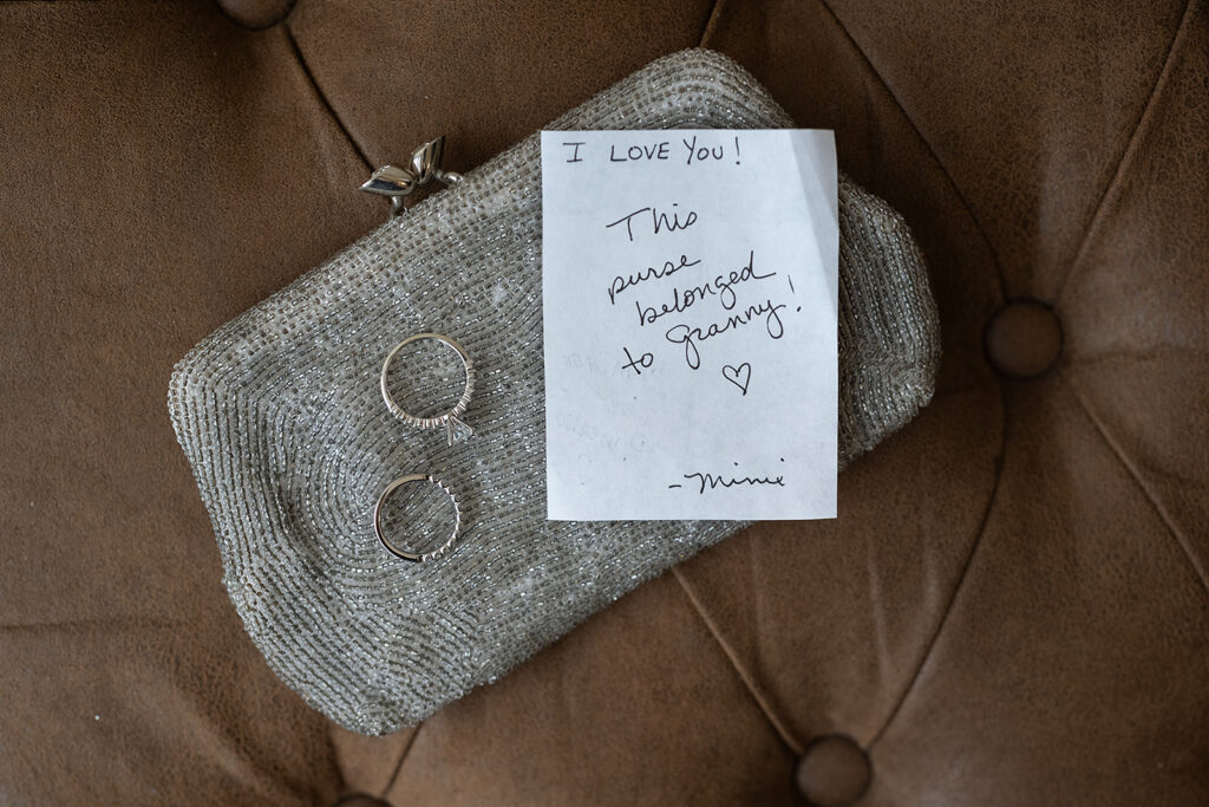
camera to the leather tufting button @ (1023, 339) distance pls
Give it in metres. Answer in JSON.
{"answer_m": 0.247}
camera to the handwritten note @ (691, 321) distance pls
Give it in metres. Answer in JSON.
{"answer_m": 0.230}
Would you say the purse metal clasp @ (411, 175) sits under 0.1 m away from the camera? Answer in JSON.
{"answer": false}
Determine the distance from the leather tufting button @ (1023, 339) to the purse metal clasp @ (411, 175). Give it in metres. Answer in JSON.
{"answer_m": 0.153}
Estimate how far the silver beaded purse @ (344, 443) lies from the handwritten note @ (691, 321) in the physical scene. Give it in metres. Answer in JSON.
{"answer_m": 0.084}
